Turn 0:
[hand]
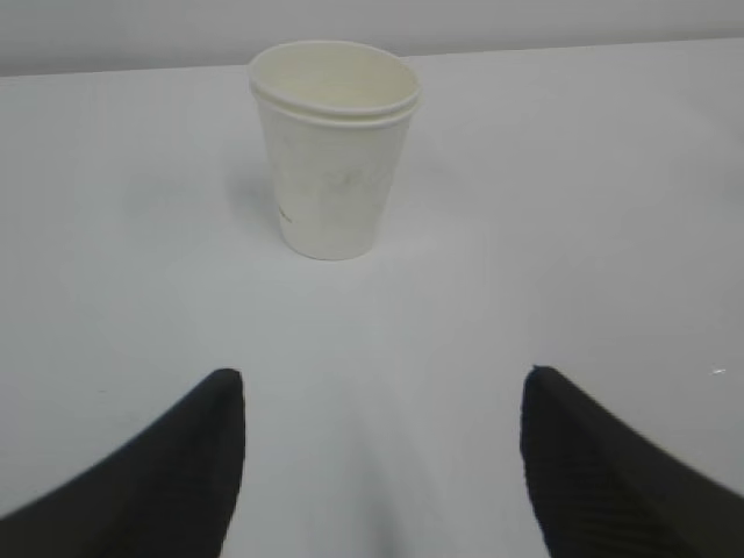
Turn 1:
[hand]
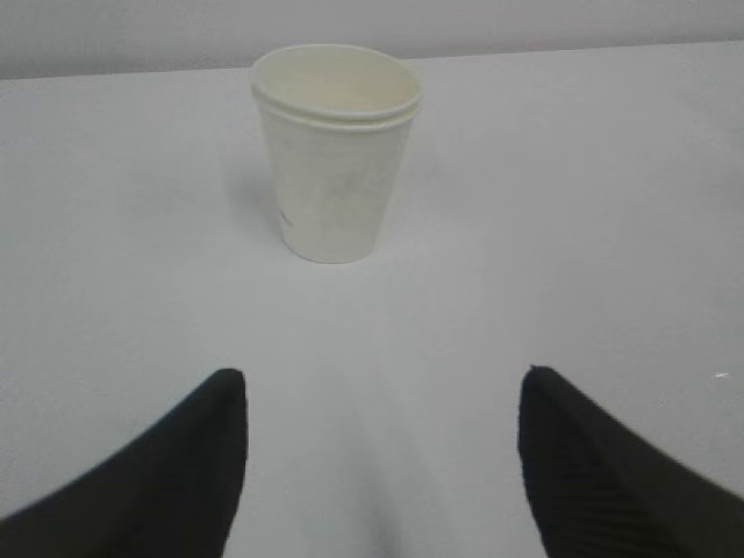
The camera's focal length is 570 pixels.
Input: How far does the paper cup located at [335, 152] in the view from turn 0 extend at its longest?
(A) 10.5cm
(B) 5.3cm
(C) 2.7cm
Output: A
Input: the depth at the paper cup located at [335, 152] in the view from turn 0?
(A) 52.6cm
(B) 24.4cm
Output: B
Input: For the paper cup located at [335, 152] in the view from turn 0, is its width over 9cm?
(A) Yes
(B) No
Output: B
